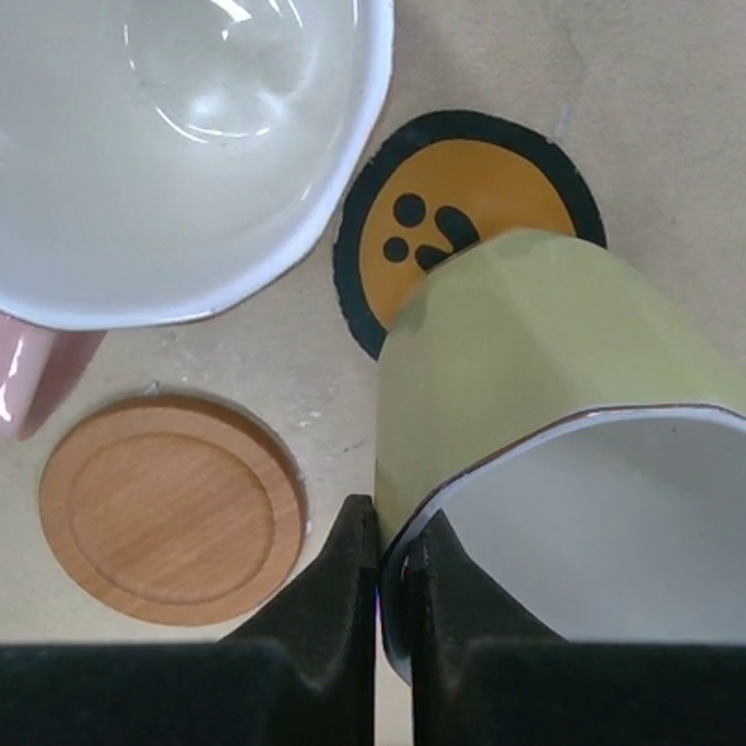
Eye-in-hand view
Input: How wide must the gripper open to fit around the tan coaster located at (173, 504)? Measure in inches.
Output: Maybe 3.5 inches.
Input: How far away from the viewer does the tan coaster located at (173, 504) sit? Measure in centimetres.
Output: 24.7 centimetres, roughly.
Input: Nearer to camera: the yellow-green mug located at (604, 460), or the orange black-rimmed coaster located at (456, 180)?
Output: Should be the yellow-green mug.
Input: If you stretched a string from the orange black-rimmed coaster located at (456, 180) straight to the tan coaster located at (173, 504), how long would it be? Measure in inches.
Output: I'd say 5.5 inches.
